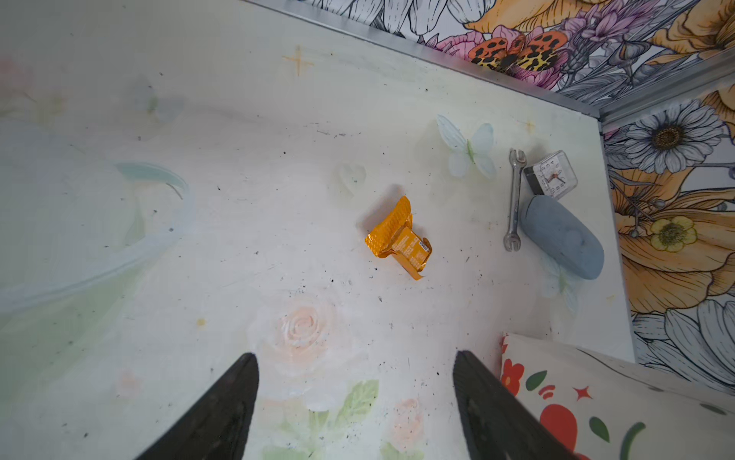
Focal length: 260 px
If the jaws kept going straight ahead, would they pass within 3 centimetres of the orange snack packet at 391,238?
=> No
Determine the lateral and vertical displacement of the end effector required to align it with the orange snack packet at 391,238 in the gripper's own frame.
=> 3.9 centimetres right, 5.4 centimetres down
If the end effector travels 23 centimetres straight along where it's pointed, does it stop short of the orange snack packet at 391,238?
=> No
